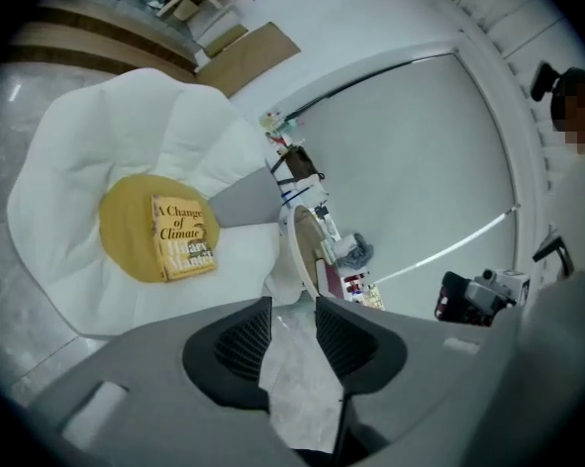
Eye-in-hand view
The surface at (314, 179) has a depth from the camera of 41.4 inches.
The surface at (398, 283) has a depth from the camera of 48.8 inches.
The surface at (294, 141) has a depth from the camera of 45.4 inches.
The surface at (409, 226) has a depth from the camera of 42.6 inches.
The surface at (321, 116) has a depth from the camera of 41.4 inches.
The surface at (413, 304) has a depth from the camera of 48.9 inches.
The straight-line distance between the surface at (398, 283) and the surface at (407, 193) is 34.0 inches.
